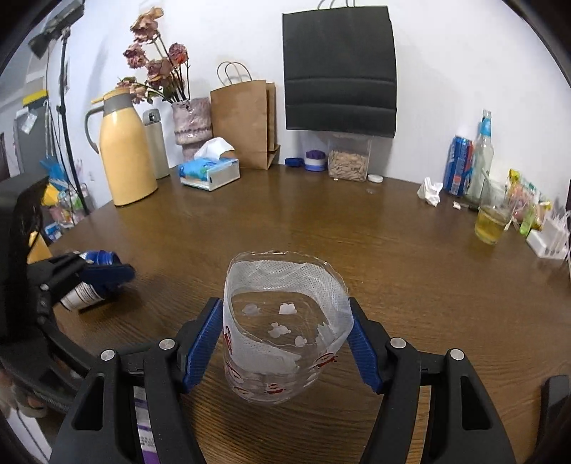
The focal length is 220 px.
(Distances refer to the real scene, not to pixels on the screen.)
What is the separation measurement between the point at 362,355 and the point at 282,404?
9.5cm

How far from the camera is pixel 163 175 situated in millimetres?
627

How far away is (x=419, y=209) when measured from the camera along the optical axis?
0.385m

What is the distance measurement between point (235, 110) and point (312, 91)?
25.6 centimetres

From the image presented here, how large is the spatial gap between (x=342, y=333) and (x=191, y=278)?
8.07 inches

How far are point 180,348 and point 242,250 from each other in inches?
8.69

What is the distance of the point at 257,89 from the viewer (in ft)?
1.619

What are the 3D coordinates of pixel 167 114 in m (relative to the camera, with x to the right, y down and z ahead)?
(-0.439, -0.490, 0.648)

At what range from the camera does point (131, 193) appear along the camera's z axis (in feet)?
1.501

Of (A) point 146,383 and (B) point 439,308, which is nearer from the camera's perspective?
(A) point 146,383

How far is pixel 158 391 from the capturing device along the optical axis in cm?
4.7

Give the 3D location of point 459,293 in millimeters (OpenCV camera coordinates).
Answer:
(219, 64, 201)

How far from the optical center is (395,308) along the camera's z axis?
19.9 centimetres

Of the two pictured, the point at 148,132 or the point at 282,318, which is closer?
the point at 282,318

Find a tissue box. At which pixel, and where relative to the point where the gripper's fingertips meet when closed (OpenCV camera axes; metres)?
(210, 171), offset (-0.161, -0.194, 0.325)

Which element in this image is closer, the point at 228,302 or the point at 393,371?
the point at 393,371

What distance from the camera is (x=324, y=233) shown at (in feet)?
1.044

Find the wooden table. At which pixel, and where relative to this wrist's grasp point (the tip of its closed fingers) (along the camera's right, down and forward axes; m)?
(393, 267), offset (0.138, -0.004, 0.120)

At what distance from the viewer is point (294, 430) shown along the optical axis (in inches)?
4.42

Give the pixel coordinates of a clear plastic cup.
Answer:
(285, 332)
